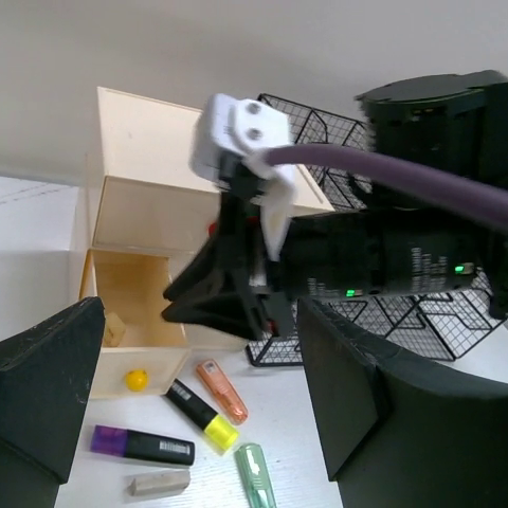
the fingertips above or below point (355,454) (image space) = Above
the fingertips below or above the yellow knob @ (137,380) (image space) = Above
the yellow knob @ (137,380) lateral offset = Left 0.057 m
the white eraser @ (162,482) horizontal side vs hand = Left
